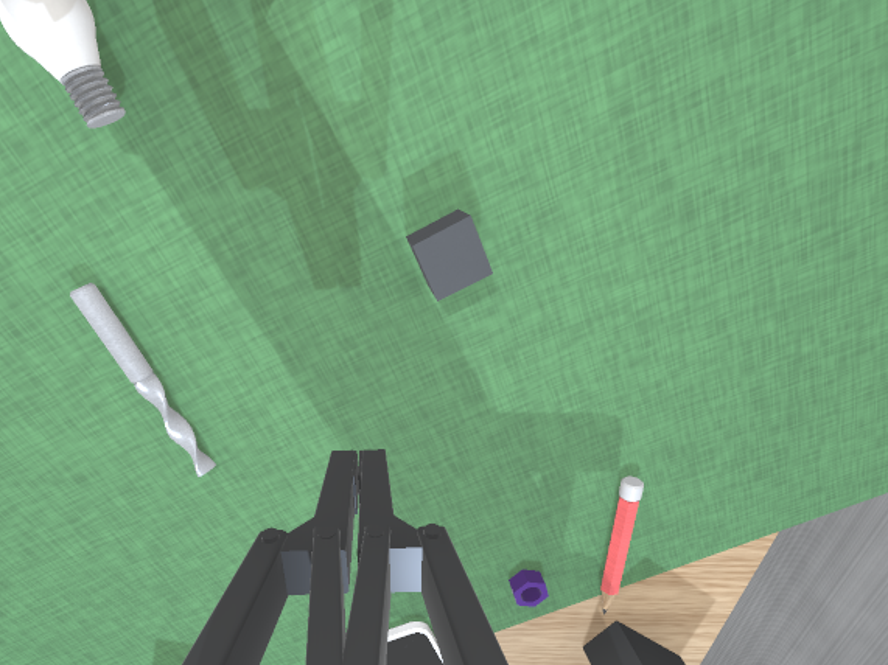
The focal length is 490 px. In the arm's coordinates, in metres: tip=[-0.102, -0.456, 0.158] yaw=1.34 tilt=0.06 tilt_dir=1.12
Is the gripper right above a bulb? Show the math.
Bulb: at (61, 44)
Spot straight below the gripper: (356, 391)
Error right in the picture ≈ -0.084 m
Error up in the picture ≈ 0.132 m
Picture right, in the arm's axes = (cos(yaw), sin(yaw)) = (cos(1.34), sin(1.34)) = (0.229, 0.973)
Picture up, in the arm's axes = (-sin(yaw), cos(yaw)) = (-0.973, 0.229)
Move = error right × picture right + error up × picture up = -0.084 × (0.229, 0.973) + 0.132 × (-0.973, 0.229) = (-0.148, -0.052) m
Target = tip + move = (-0.102, -0.456) + (-0.148, -0.052) = (-0.250, -0.508) m
Distance to move = √((-0.148)² + (-0.052)²) = 0.157 m
Lined up (within 0.02 m)? 0.157 ≥ 0.02, so no
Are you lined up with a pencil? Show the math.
Pencil: at (621, 538)
Spot straight below the gripper: (356, 391)
Error right in the picture ≈ 0.142 m
Error up in the picture ≈ -0.094 m
Picture right, in the arm's axes = (cos(yaw), sin(yaw)) = (cos(1.34), sin(1.34)) = (0.229, 0.973)
Picture up, in the arm's axes = (-sin(yaw), cos(yaw)) = (-0.973, 0.229)
Move = error right × picture right + error up × picture up = 0.142 × (0.229, 0.973) + (-0.094) × (-0.973, 0.229) = (0.124, 0.117) m
Target = tip + move = (-0.102, -0.456) + (0.124, 0.117) = (0.022, -0.339) m
Distance to move = √(0.124² + 0.117²) = 0.170 m
Lined up (within 0.02 m)? 0.170 ≥ 0.02, so no
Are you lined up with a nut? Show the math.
Nut: at (532, 592)
Spot straight below the gripper: (356, 391)
Error right in the picture ≈ 0.099 m
Error up in the picture ≈ -0.139 m
Picture right, in the arm's axes = (cos(yaw), sin(yaw)) = (cos(1.34), sin(1.34)) = (0.229, 0.973)
Picture up, in the arm's axes = (-sin(yaw), cos(yaw)) = (-0.973, 0.229)
Move = error right × picture right + error up × picture up = 0.099 × (0.229, 0.973) + (-0.139) × (-0.973, 0.229) = (0.158, 0.064) m
Target = tip + move = (-0.102, -0.456) + (0.158, 0.064) = (0.056, -0.392) m
Distance to move = √(0.158² + 0.064²) = 0.170 m
Lined up (within 0.02 m)? 0.170 ≥ 0.02, so no
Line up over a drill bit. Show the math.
Drill bit: at (137, 370)
Spot straight below the gripper: (356, 391)
Error right in the picture ≈ -0.093 m
Error up in the picture ≈ 0.020 m
Picture right, in the arm's axes = (cos(yaw), sin(yaw)) = (cos(1.34), sin(1.34)) = (0.229, 0.973)
Picture up, in the arm's axes = (-sin(yaw), cos(yaw)) = (-0.973, 0.229)
Move = error right × picture right + error up × picture up = -0.093 × (0.229, 0.973) + 0.020 × (-0.973, 0.229) = (-0.041, -0.086) m
Target = tip + move = (-0.102, -0.456) + (-0.041, -0.086) = (-0.143, -0.542) m
Distance to move = √((-0.041)² + (-0.086)²) = 0.095 m
Already lined up (within 0.02 m)? 0.095 ≥ 0.02, so no
